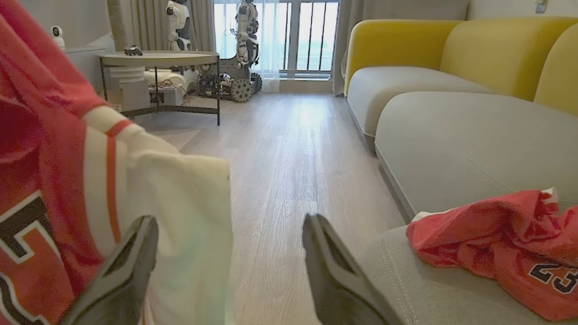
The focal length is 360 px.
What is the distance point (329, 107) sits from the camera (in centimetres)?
314.0

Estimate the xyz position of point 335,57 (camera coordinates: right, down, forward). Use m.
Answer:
(0.444, -1.032, 3.733)

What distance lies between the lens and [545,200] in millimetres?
366

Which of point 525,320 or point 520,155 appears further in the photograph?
point 520,155

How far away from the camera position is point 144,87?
248.4cm

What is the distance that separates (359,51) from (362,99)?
90.1cm

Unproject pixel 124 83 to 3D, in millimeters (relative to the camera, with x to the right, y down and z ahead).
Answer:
(-1075, -522, 2280)

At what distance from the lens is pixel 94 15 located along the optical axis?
2.848 metres

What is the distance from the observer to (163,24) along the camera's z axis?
3.501 metres

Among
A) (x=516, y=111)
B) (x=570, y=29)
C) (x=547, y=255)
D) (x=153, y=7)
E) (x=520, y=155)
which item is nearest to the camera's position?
(x=547, y=255)

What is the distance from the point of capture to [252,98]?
3534 mm

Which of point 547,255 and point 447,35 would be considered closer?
point 547,255

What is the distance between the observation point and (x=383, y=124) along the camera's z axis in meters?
1.680

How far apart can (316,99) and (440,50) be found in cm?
112.8

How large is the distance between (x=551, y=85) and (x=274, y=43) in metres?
2.720

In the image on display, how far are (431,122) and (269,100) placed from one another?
2.392 m

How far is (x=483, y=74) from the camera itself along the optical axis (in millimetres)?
2121

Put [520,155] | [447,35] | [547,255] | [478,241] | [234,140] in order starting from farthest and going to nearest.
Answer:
[447,35], [234,140], [520,155], [478,241], [547,255]

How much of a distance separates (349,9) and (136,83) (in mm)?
2195

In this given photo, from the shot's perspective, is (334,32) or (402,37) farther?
(334,32)

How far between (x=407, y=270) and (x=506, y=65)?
1.773 m

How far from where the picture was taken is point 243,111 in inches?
115.28

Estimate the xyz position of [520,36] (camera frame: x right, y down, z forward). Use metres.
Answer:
(1.023, -0.565, 1.817)
